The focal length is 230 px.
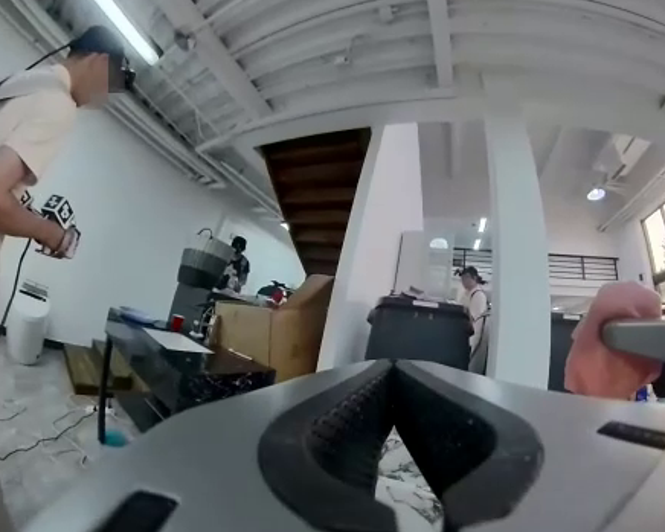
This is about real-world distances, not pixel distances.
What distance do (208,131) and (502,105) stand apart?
313.8 centimetres

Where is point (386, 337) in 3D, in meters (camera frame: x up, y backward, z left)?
(-0.383, -1.174, -0.274)

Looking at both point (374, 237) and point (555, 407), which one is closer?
point (555, 407)

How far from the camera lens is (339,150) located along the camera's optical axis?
219.7cm

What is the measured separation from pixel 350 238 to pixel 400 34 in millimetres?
1495

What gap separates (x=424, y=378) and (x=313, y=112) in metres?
2.17

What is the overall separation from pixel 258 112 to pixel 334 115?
0.87m

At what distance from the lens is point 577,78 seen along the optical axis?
0.74 metres

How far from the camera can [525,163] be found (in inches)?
33.22

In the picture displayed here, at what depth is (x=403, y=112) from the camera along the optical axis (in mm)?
1491

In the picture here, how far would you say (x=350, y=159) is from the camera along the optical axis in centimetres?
228.9

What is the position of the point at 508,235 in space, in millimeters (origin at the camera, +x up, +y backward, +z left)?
(126, -802, -753)

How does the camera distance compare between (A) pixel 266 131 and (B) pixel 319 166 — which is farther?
(B) pixel 319 166

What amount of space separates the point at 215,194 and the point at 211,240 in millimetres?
2100

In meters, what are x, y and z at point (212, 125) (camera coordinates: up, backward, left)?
(1.600, -2.435, 1.491)

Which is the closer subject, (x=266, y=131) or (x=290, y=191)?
(x=266, y=131)

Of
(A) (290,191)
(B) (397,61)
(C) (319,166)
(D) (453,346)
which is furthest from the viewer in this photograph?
(A) (290,191)

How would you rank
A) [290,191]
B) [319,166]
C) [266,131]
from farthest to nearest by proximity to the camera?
[290,191], [319,166], [266,131]

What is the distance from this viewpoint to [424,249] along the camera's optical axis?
2307 mm

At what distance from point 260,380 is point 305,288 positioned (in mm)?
494

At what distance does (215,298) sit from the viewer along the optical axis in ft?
6.01

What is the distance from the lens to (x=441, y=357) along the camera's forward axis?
104.4 centimetres

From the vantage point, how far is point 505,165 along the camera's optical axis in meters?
0.89
